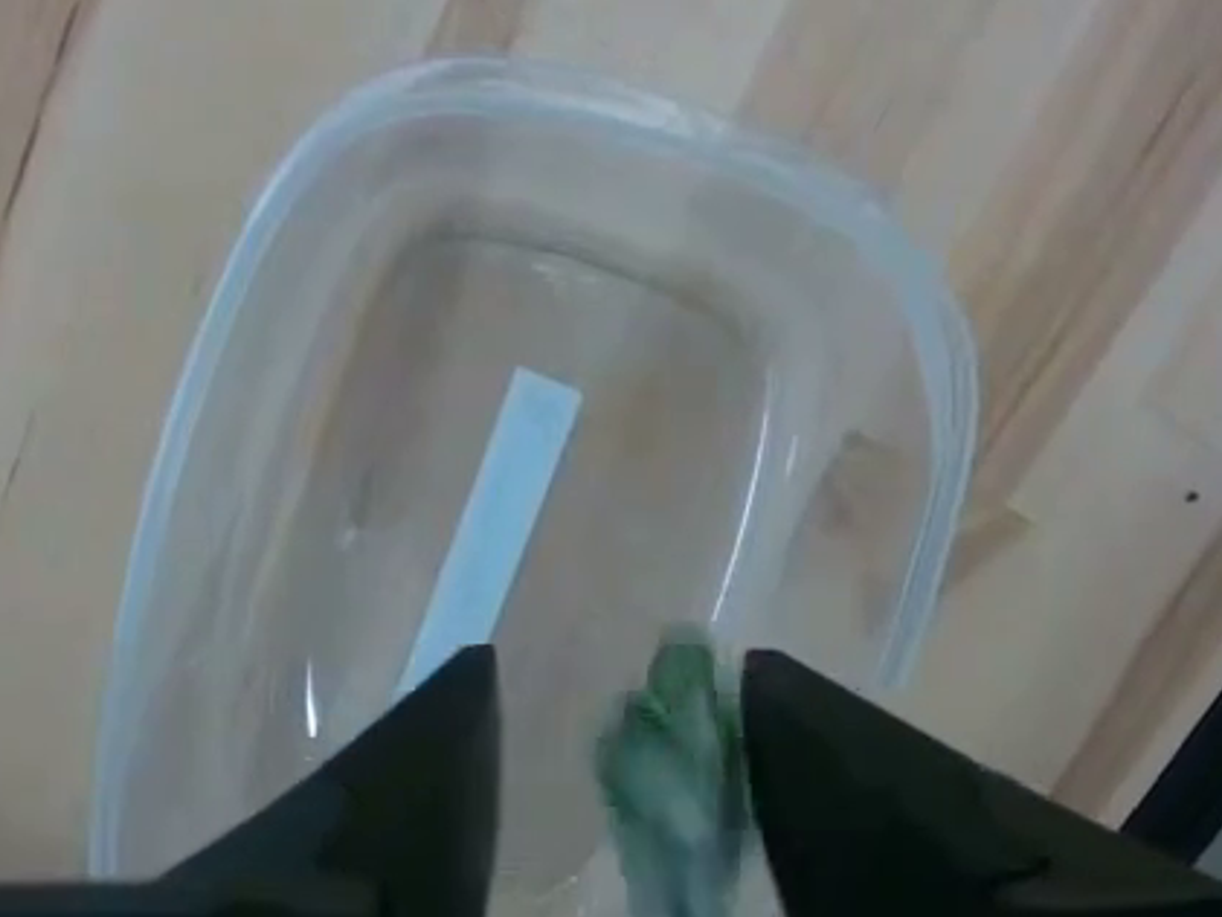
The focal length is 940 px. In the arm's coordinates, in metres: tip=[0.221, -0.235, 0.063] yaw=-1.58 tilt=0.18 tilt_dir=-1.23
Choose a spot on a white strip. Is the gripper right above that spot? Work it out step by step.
White strip: pixel (541, 404)
Spot straight below the gripper: (532, 525)
Offset right in the image ≈ 0.001 m
Offset up in the image ≈ 0.023 m
Image right, in the arm's axes = (cos(yaw), sin(yaw)) = (cos(-1.58), sin(-1.58)) = (-0.009, -1.000)
Image up, in the arm's axes = (-sin(yaw), cos(yaw)) = (1.000, -0.009)
Move = offset right * image right + offset up * image up = 0.001 * (-0.009, -1.000) + 0.023 * (1.000, -0.009) = (0.023, -0.001) m
New position = tip + move = (0.221, -0.235) + (0.023, -0.001) = (0.244, -0.236) m
Length of the move = sqrt(0.023^2 + (-0.001)^2) = 0.023 m
Lined up (within 0.02 m)? 0.023 >= 0.02, so no
